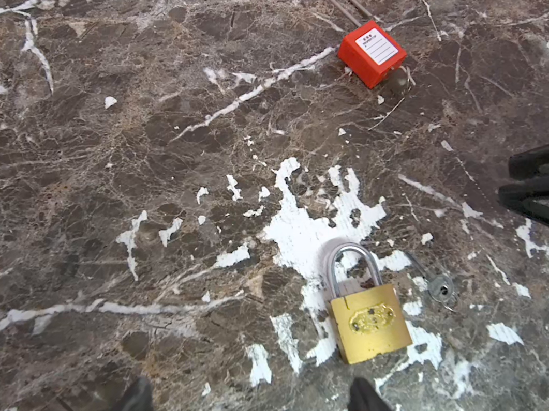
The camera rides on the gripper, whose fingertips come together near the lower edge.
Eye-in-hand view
Query: Is the closest approach of the TCP's axis to the steel shackle @ (x=342, y=247) within 5 cm? Answer yes or no.
Result: no
Query: Say whether the padlock @ (x=373, y=332) is left of the gripper. Answer yes or no.
Result: no
Query: Along the approach vector, what's the offset from the TCP to the steel shackle @ (x=342, y=247)?
Result: roughly 14.6 cm
Query: How far ahead of the fingertips is the padlock @ (x=373, y=332), measured along the gripper's pointing direction?
Result: roughly 10.4 cm
